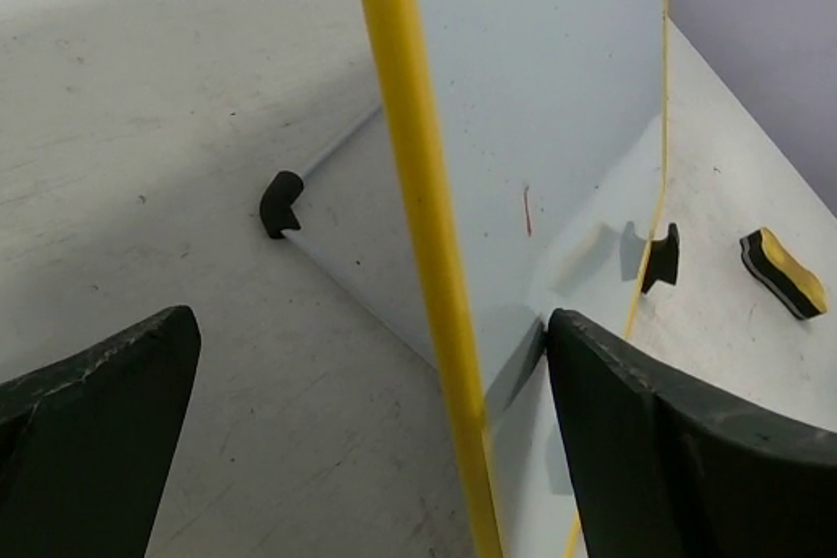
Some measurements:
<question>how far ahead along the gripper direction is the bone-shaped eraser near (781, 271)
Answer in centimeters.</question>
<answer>19.2 centimeters</answer>
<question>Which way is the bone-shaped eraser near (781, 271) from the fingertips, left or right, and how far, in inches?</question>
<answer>right: 11.0 inches</answer>
